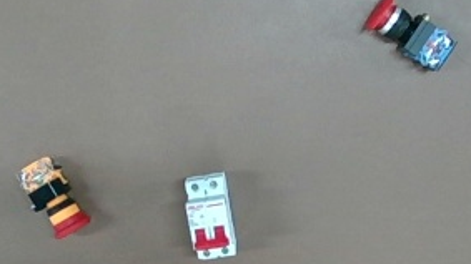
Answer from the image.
<question>Grasp planning: width of the white circuit breaker? Tell me briefly.</question>
<answer>The white circuit breaker is roughly 3.7 centimetres across.</answer>
<question>What is the true length of the white circuit breaker, not its size in pixels? Tell me briefly.</question>
<answer>The longest side of the white circuit breaker is approximately 7.8 centimetres.</answer>
<question>What's the camera's distance to the white circuit breaker? Tell me briefly.</question>
<answer>In this image, the depth of the white circuit breaker is roughly 57.9 centimetres.</answer>
